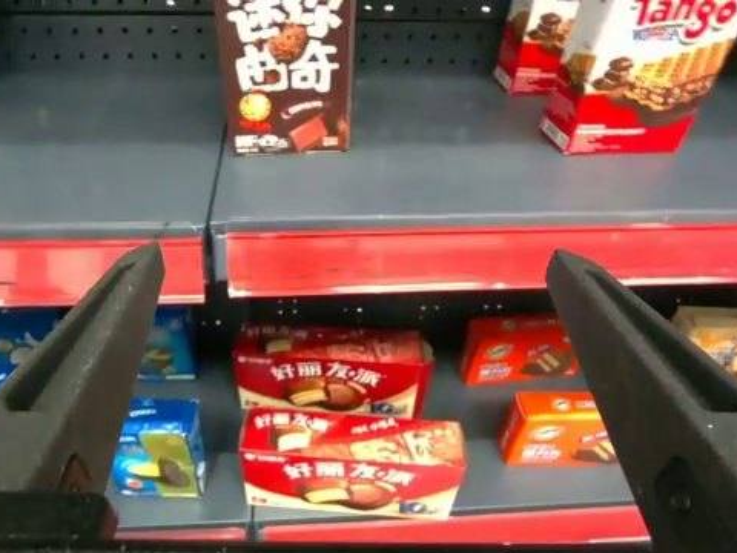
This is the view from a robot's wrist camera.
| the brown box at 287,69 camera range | 32.5 centimetres |
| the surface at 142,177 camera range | 32.7 centimetres |
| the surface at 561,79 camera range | 39.3 centimetres |
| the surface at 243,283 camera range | 29.2 centimetres |
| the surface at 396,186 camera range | 33.7 centimetres |
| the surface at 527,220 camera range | 32.2 centimetres |
